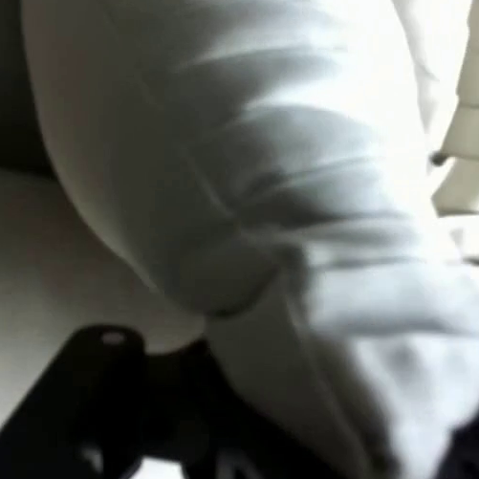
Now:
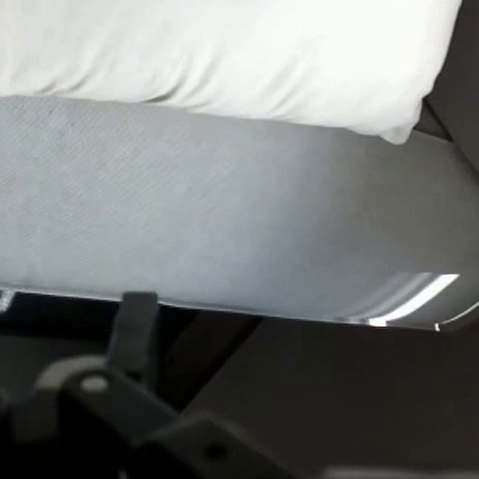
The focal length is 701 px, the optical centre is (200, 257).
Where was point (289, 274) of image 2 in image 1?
out of view
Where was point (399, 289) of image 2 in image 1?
out of view
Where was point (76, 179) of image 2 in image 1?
out of view
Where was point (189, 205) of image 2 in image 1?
out of view
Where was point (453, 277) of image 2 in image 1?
out of view
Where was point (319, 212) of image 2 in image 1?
out of view
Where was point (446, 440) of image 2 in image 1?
out of view
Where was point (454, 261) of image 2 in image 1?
out of view
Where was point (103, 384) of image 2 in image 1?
on the gripper
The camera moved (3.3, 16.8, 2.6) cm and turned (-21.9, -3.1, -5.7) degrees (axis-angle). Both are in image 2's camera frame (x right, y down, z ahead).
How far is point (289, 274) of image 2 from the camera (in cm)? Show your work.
Same point in image 1: out of view, so can't triangulate
Depth ≈ 63.6 cm
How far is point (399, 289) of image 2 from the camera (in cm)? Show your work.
Same point in image 1: out of view, so can't triangulate
Depth ≈ 72.0 cm
